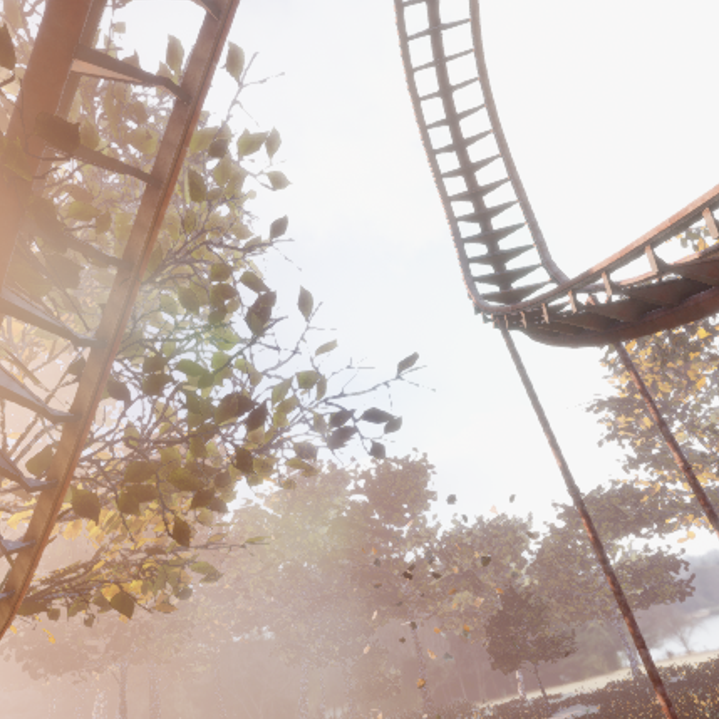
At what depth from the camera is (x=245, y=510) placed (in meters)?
76.9

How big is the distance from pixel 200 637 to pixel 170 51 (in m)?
76.3

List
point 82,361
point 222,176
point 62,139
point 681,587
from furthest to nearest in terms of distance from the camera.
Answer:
point 681,587 > point 222,176 > point 82,361 > point 62,139

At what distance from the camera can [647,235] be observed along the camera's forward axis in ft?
23.8

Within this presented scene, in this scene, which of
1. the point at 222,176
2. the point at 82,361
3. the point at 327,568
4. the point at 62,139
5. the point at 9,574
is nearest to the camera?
the point at 62,139

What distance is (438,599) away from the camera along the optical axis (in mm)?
55301

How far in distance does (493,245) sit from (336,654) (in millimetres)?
76256

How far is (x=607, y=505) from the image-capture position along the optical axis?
62.6 meters

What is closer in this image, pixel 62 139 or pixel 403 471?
pixel 62 139

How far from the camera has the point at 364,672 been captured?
193ft

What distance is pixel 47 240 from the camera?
546 centimetres

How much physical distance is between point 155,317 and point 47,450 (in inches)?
344

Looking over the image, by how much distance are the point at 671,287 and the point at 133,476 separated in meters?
8.63

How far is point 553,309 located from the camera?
13436 mm

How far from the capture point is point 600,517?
6005 cm

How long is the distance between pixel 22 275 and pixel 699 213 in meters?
7.89

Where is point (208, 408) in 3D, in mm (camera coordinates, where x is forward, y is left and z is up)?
(9063, 2628, -865)

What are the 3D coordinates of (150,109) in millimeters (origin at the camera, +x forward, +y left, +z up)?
(12035, 4753, 5576)

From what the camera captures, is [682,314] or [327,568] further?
[327,568]

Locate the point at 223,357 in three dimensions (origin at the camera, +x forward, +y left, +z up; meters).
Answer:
(9.22, 2.40, 0.00)

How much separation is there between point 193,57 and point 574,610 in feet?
216

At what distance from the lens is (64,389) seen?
5172cm

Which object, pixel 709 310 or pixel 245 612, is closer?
pixel 709 310
